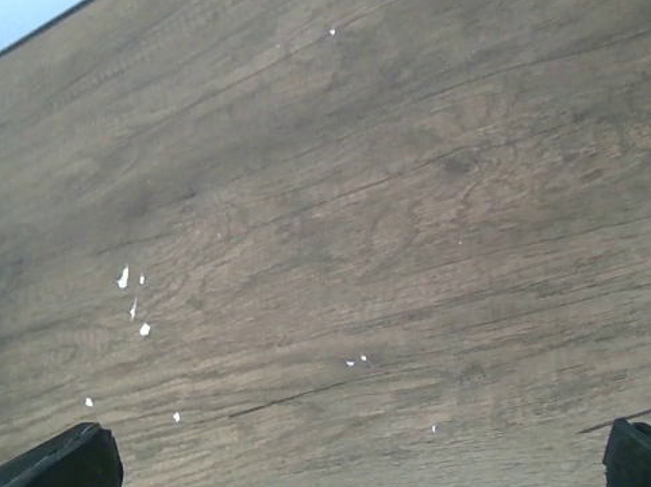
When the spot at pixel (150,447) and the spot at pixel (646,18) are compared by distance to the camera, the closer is the spot at pixel (646,18).
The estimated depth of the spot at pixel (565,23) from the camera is 0.29 meters.
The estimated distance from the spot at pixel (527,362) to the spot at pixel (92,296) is 0.30 meters.
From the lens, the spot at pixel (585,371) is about 0.24 meters away.
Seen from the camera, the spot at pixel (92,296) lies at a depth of 0.39 meters.
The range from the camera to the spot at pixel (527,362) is 0.25 meters.
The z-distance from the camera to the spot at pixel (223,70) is 0.40 meters.
